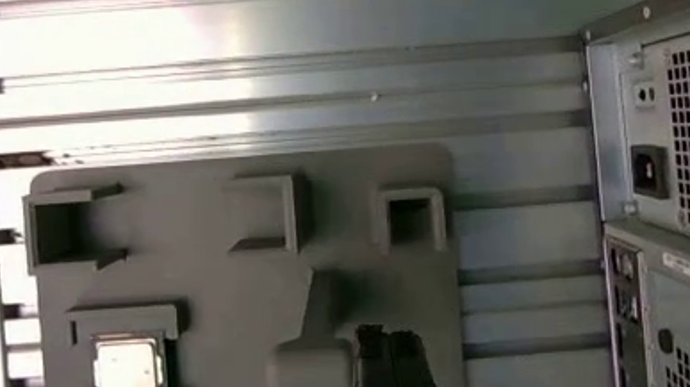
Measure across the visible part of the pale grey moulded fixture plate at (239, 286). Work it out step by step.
True span ≈ 21.9 cm
Opposite edges: (42, 325), (459, 276)
Span in the image = √((459 − 42)² + (325 − 276)²) = 420 px
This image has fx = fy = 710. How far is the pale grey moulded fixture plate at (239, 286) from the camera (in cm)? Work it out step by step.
Depth = focal length × true span / span in the image = 710 × 21.9 / 420 = 37.0 cm
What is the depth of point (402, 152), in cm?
36.8
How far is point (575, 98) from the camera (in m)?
0.37
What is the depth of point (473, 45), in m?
0.37
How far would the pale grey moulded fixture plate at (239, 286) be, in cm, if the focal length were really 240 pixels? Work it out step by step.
Depth = focal length × true span / span in the image = 240 × 21.9 / 420 = 12.5 cm
